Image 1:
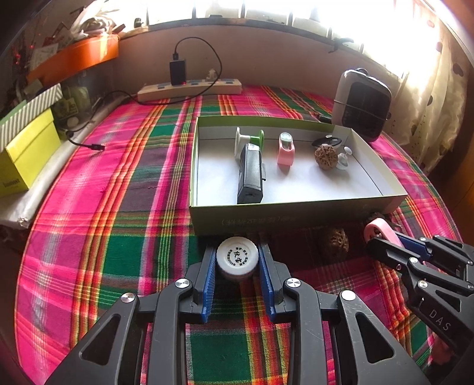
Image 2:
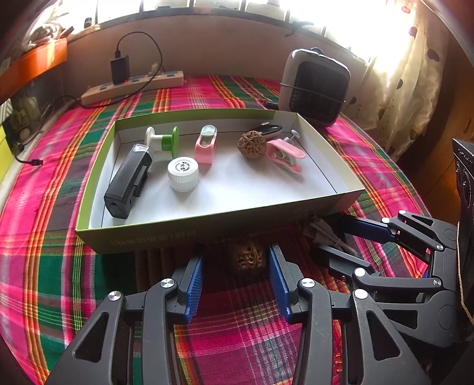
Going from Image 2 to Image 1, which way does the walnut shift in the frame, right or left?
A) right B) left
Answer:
A
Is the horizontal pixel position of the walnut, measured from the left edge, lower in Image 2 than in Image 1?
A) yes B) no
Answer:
A
